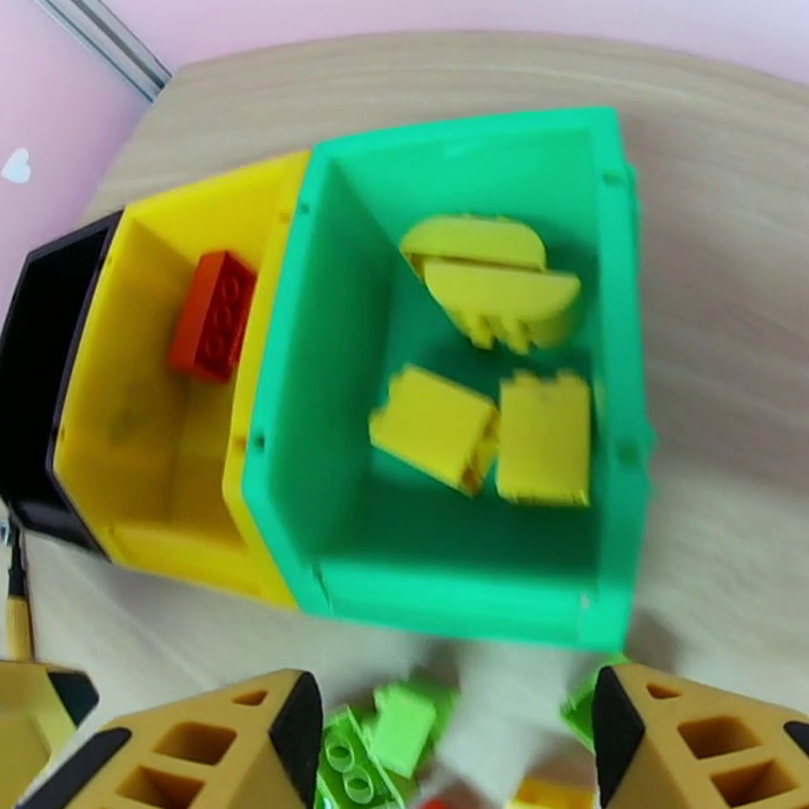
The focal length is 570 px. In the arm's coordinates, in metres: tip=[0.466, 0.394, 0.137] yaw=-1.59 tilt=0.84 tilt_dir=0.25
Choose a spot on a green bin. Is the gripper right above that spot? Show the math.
Green bin: pixel (458, 586)
Going straight down, the gripper lands at: (536, 649)
Offset right in the image ≈ -0.022 m
Offset up in the image ≈ 0.022 m
Image right, in the arm's axes = (cos(yaw), sin(yaw)) = (cos(-1.59), sin(-1.59)) = (-0.019, -1.000)
Image up, in the arm's axes = (-sin(yaw), cos(yaw)) = (1.000, -0.019)
Move = offset right * image right + offset up * image up = -0.022 * (-0.019, -1.000) + 0.022 * (1.000, -0.019) = (0.022, 0.022) m
Target = tip + move = (0.466, 0.394) + (0.022, 0.022) = (0.488, 0.416) m
Length of the move = sqrt(0.022^2 + 0.022^2) = 0.031 m
Lined up (within 0.02 m)? 0.031 >= 0.02, so no
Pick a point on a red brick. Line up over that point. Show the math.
Red brick: pixel (212, 316)
Going straight down, the gripper lands at: (536, 649)
Offset right in the image ≈ -0.153 m
Offset up in the image ≈ 0.150 m
Image right, in the arm's axes = (cos(yaw), sin(yaw)) = (cos(-1.59), sin(-1.59)) = (-0.019, -1.000)
Image up, in the arm's axes = (-sin(yaw), cos(yaw)) = (1.000, -0.019)
Move = offset right * image right + offset up * image up = -0.153 * (-0.019, -1.000) + 0.150 * (1.000, -0.019) = (0.153, 0.150) m
Target = tip + move = (0.466, 0.394) + (0.153, 0.150) = (0.619, 0.544) m
Length of the move = sqrt(0.153^2 + 0.150^2) = 0.214 m
Already lined up (within 0.02 m)? 0.214 >= 0.02, so no
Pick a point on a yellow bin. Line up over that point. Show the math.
Yellow bin: pixel (152, 439)
Going straight down, the gripper lands at: (536, 649)
Offset right in the image ≈ -0.191 m
Offset up in the image ≈ 0.090 m
Image right, in the arm's axes = (cos(yaw), sin(yaw)) = (cos(-1.59), sin(-1.59)) = (-0.019, -1.000)
Image up, in the arm's axes = (-sin(yaw), cos(yaw)) = (1.000, -0.019)
Move = offset right * image right + offset up * image up = -0.191 * (-0.019, -1.000) + 0.090 * (1.000, -0.019) = (0.094, 0.189) m
Target = tip + move = (0.466, 0.394) + (0.094, 0.189) = (0.560, 0.583) m
Length of the move = sqrt(0.094^2 + 0.189^2) = 0.211 m
Already lined up (within 0.02 m)? 0.211 >= 0.02, so no
